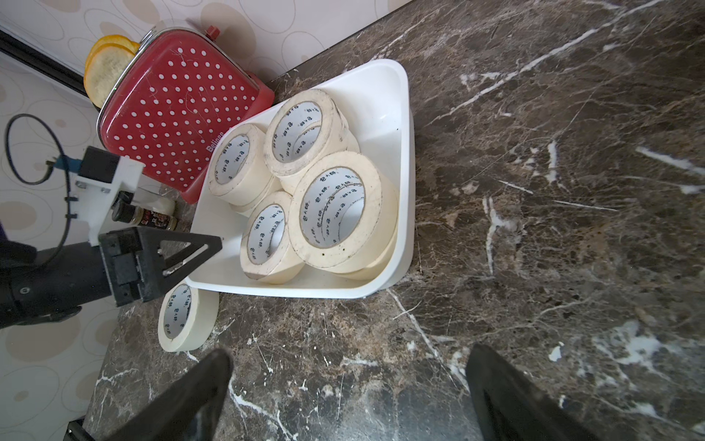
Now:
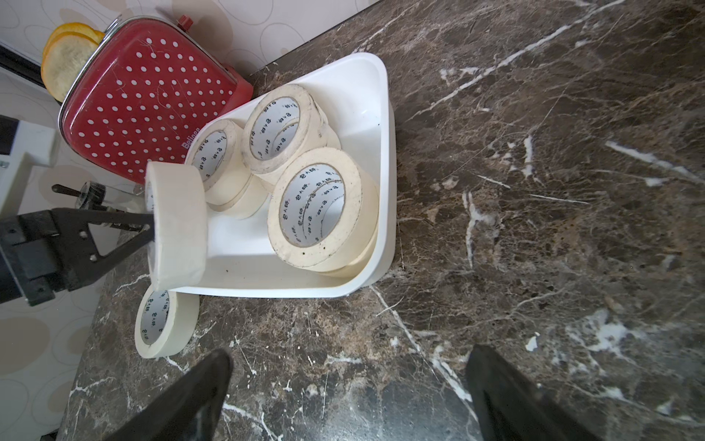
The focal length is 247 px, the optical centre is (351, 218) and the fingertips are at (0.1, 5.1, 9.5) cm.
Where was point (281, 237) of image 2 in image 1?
[301, 238]
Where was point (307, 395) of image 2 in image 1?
[322, 395]
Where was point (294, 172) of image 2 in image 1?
[314, 175]
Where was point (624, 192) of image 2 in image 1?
[656, 200]
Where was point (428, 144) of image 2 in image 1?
[447, 149]
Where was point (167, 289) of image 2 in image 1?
[189, 285]
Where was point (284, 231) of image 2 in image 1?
[303, 232]
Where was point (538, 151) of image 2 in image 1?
[562, 157]
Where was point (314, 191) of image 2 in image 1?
[333, 194]
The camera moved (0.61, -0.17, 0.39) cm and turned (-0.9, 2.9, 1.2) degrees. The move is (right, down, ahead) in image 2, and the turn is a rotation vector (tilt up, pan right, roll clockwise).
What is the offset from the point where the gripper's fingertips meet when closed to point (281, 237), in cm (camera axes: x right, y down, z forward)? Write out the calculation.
Same point in image 1: (301, 238)
Lens distortion: small
Corrected for the turn = (301, 238) rotated by (0.9, -2.9, -1.2) degrees = (288, 235)
Shift in x = 288 - 281 = 7 px, too small to triangulate
Estimated depth: about 24.8 cm
Right of the camera: about -7.0 cm
Down from the camera: about 1.7 cm
Offset = (right, down, depth) - fingertips = (-7.0, 1.7, 24.8) - (0.1, 5.1, 9.5) = (-7.1, -3.4, 15.3) cm
Would closing now pinch that exact spot? no
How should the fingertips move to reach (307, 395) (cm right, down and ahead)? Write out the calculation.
Same point in image 1: (322, 395)
Lens distortion: small
Corrected for the turn = (322, 395) rotated by (0.9, -2.9, -1.2) degrees = (313, 391)
Shift in x = 313 - 307 = 6 px, too small to triangulate
Estimated depth: about 27.1 cm
Right of the camera: about -4.9 cm
Down from the camera: about 18.1 cm
Offset = (right, down, depth) - fingertips = (-4.9, 18.1, 27.1) - (0.1, 5.1, 9.5) = (-5.0, 13.0, 17.6) cm
Would closing now pinch that exact spot? no
